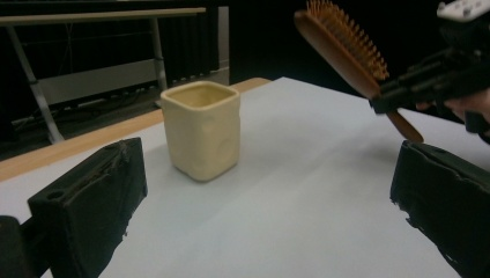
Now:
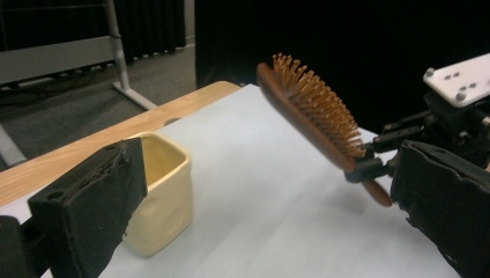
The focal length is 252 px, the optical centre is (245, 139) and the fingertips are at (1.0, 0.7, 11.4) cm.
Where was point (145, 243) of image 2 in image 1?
[200, 164]
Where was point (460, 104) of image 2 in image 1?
[468, 19]
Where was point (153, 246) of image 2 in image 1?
[207, 169]
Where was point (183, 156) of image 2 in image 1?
[233, 92]
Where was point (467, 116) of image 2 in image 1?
[477, 33]
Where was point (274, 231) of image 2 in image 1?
[311, 172]
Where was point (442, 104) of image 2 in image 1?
[454, 28]
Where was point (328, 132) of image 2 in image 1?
[355, 52]
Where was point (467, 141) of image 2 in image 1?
[483, 59]
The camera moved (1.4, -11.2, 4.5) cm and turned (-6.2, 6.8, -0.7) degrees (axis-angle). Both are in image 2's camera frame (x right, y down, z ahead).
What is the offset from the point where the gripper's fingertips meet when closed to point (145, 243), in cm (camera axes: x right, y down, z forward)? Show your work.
Same point in image 1: (200, 164)
Lens distortion: small
Without the rotation = (200, 164) rotated by (6.2, -6.8, 0.7) degrees = (168, 136)
Parallax in y = 136 − 243 = -107 px
Pixels from centre = 136 − 139 = -3 px
Depth = (focal length × move down − pixels from centre × move ahead) / parallax = (252 × (-11.2) − (-3) × 4.5) / (-107) = (-2822.4 − (-13.5)) / (-107) = -2808.9 / (-107) = 26.3 cm
Right of the camera ≈ -10.5 cm
Down from the camera ≈ 11.0 cm
Offset = (right, down, depth) − fingertips = (-10.5, 11.0, 26.3) − (1.0, 0.7, 11.4) = (-11.5, 10.3, 14.9) cm
Would the fingertips close on that exact spot? no
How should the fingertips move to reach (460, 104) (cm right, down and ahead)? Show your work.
Same point in image 1: (468, 19)
Lens distortion: small
Without the rotation = (468, 19) rotated by (6.2, -6.8, 0.7) degrees = (431, -1)
Parallax in y = -1 − 104 = -105 px
Pixels from centre = -1 − 139 = -140 px
Depth = (focal length × move down − pixels from centre × move ahead) / parallax = (252 × (-11.2) − (-140) × 4.5) / (-105) = (-2822.4 − (-630)) / (-105) = -2192.4 / (-105) = 20.9 cm
Right of the camera ≈ 18.1 cm
Down from the camera ≈ -2.9 cm
Offset = (right, down, depth) − fingertips = (18.1, -2.9, 20.9) − (1.0, 0.7, 11.4) = (17.1, -3.6, 9.5) cm
Would the fingertips close on that exact spot? no
